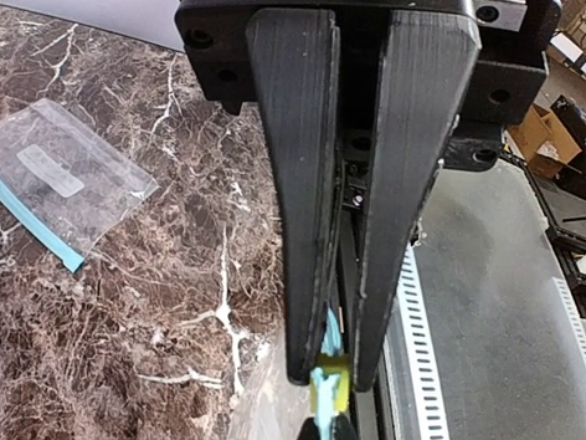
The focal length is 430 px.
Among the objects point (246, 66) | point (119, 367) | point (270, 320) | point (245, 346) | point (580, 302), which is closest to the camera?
point (246, 66)

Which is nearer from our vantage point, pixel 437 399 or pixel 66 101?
pixel 437 399

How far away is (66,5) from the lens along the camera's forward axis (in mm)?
595

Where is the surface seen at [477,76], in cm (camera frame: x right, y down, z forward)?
(5.0, -3.9, 10.4)

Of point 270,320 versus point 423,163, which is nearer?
point 423,163

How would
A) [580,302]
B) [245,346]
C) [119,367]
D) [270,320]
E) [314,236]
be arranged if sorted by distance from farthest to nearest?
[580,302], [270,320], [245,346], [119,367], [314,236]

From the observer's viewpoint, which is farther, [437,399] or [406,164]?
[437,399]

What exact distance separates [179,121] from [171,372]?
31.5 cm

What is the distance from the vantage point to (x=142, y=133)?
0.477 metres

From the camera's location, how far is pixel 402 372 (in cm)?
41.4

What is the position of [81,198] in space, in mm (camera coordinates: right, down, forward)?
(-206, -20, 379)

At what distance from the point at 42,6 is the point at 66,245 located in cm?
51.5

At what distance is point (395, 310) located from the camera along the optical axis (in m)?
0.464

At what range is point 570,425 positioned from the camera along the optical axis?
1.482 feet

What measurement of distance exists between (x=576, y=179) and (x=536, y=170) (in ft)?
1.388

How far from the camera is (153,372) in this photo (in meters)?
0.320

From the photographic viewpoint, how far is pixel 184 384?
0.324 m

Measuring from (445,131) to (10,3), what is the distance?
822 mm

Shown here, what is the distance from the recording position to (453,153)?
130mm

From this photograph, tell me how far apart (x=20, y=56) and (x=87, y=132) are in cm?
19.2

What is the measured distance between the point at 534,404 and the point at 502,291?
0.578ft

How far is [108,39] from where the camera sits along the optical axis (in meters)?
0.565

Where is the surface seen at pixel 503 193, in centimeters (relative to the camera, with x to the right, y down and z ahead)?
(41.1, -5.1, 76.4)
